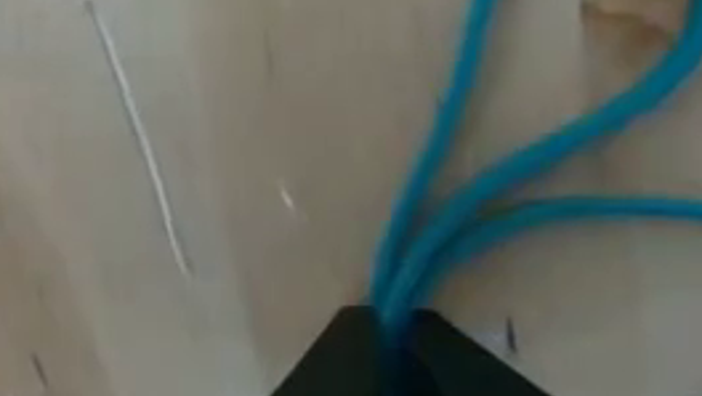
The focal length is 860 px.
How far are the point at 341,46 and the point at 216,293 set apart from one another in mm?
33

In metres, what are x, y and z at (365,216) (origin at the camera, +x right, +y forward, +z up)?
(0.002, 0.100, -0.002)

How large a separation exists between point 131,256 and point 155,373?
0.016 meters

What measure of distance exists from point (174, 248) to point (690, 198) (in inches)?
2.39

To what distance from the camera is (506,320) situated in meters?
0.106

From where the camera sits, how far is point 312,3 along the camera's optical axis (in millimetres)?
92

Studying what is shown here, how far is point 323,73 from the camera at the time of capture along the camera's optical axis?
0.095 metres

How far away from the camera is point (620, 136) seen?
0.099m

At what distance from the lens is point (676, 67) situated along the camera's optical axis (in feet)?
0.315

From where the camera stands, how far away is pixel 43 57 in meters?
0.092

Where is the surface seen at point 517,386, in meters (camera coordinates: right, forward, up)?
(0.016, 0.083, -0.018)

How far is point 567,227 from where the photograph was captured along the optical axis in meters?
0.102

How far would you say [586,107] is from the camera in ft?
0.321

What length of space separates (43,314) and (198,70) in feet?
0.117

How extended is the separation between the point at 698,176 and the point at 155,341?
0.067 meters

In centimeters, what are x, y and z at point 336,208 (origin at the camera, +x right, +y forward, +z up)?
(-0.2, 10.0, -0.1)

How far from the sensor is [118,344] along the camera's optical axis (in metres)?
0.104

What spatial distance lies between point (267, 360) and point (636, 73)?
0.179 ft
